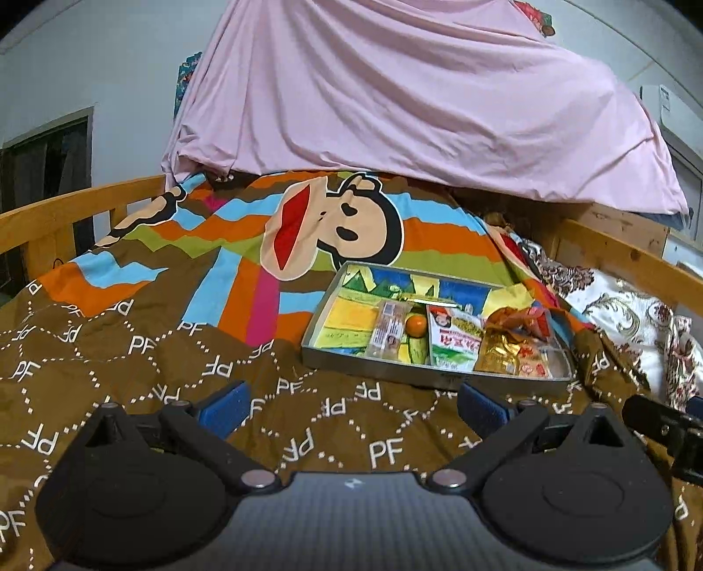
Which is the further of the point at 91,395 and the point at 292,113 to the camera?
the point at 292,113

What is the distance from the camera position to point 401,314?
0.465 meters

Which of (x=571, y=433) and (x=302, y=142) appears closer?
(x=571, y=433)

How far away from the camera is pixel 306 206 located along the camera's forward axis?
655 millimetres

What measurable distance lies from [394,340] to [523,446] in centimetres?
33.9

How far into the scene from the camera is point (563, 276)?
1.986 ft

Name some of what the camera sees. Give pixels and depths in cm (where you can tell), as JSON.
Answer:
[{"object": "clear-wrapped packet", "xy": [387, 334]}, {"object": "shallow grey tray", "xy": [505, 381], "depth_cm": 35.6}, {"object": "gold foil wrapper", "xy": [505, 347], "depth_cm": 40.1}]

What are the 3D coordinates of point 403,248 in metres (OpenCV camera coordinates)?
(0.099, -0.116, 0.646)

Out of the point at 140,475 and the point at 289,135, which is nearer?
the point at 140,475

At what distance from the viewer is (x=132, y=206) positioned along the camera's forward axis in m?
0.613

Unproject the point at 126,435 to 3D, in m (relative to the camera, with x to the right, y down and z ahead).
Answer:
(-0.061, 0.035, 0.067)

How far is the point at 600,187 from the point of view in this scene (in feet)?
2.053

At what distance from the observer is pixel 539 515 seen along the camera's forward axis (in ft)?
0.141

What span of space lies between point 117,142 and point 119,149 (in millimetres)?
41

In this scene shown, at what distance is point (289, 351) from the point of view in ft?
1.276

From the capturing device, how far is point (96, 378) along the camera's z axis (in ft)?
0.732

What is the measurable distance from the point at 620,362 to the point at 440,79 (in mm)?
776

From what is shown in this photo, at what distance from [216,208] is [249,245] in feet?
1.071
